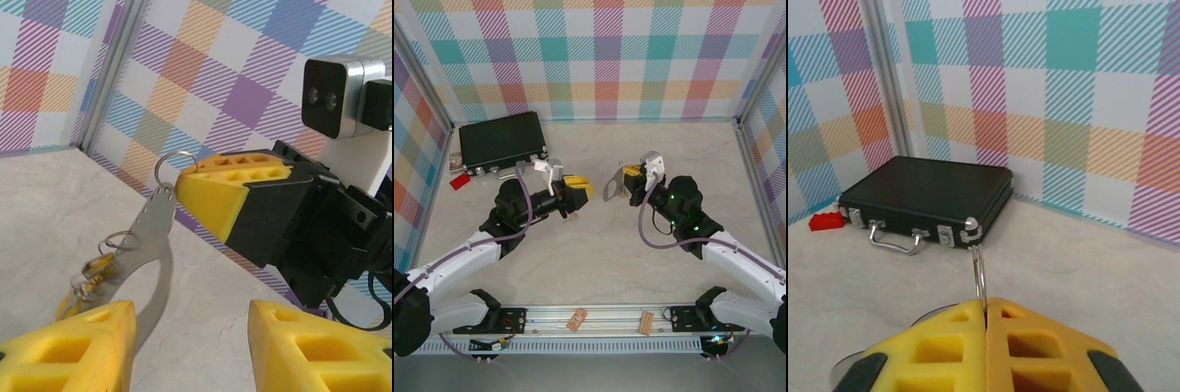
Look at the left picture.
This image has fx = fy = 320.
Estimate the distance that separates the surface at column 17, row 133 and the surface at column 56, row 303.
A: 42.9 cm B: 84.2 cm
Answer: A
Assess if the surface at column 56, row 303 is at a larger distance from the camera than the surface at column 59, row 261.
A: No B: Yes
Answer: A
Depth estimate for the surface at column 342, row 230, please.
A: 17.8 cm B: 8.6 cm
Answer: A
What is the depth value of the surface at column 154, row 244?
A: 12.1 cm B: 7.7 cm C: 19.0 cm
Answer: C
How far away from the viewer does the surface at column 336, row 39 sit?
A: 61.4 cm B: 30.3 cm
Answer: A
